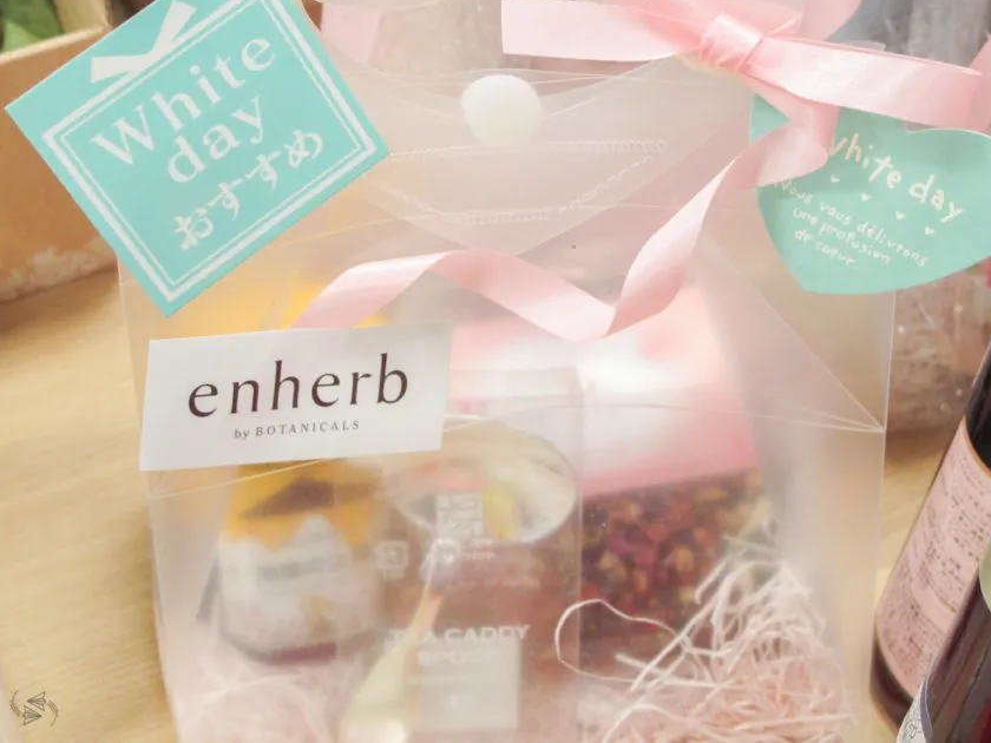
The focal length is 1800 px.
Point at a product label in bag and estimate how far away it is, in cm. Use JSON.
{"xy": [295, 396], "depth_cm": 33.3}
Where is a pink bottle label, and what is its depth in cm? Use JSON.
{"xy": [939, 561], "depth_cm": 34.3}
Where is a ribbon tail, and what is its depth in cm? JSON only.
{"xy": [564, 296], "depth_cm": 33.7}
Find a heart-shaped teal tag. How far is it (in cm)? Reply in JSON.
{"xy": [894, 204], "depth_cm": 32.6}
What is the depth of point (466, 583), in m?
0.351
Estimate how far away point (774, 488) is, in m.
0.363
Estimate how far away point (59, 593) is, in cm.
38.0
